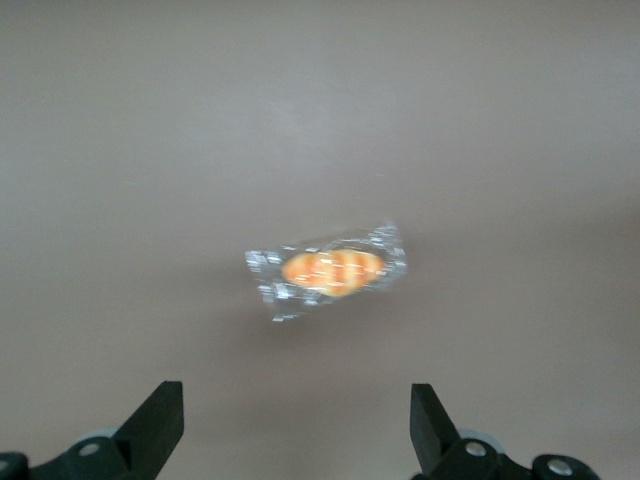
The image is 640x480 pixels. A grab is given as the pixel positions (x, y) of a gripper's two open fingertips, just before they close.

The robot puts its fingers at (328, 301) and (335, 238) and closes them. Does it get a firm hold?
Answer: Yes

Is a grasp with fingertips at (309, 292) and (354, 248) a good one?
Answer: No

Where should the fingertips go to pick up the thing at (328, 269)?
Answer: [[336, 300], [337, 240]]

